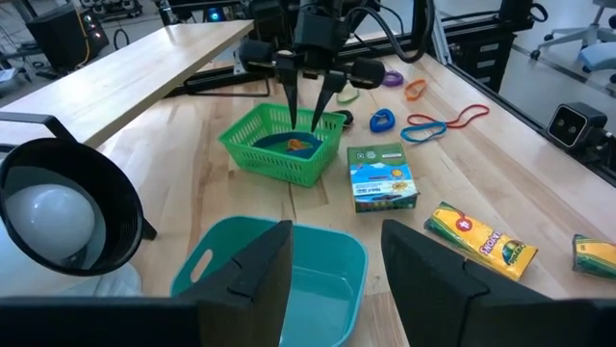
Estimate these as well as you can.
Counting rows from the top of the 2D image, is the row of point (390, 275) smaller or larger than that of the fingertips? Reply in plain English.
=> The row number is larger for point (390, 275).
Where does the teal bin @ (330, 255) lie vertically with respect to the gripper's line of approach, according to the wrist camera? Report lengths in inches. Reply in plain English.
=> Around 4.5 in down, I think.
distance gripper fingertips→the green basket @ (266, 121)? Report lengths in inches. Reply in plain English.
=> The green basket is 16.4 in away.
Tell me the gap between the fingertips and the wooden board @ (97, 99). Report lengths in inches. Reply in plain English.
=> Looks like 15.1 in.
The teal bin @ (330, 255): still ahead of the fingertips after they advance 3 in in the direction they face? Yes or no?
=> Yes.
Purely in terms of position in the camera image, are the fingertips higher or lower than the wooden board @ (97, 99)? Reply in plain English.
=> In the camera image, the fingertips appear lower than the wooden board @ (97, 99).
